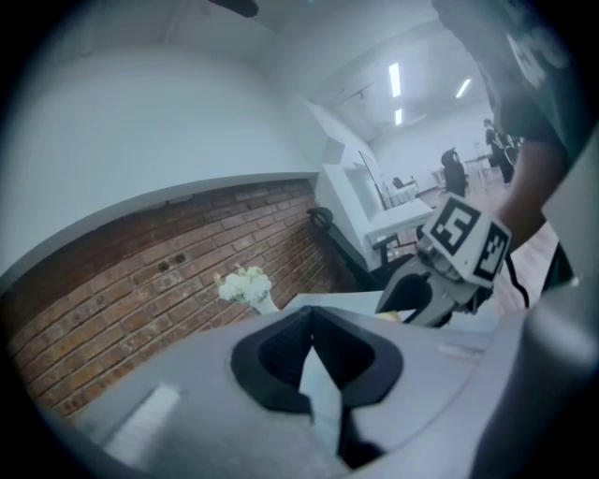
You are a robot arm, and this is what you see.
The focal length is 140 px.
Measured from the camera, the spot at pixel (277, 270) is 74.3cm away.
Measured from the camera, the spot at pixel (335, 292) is 103.5cm away.
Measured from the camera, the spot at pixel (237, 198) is 68.4cm away.
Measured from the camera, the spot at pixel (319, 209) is 88.8cm away.
